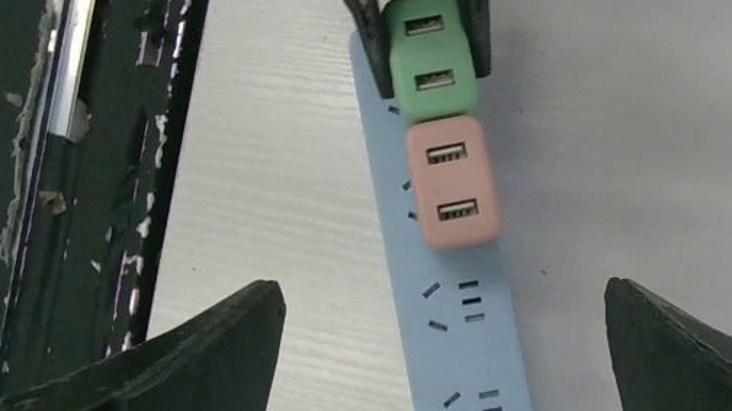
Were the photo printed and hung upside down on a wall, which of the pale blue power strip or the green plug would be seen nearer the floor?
the green plug
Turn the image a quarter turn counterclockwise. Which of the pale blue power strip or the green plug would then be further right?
the pale blue power strip
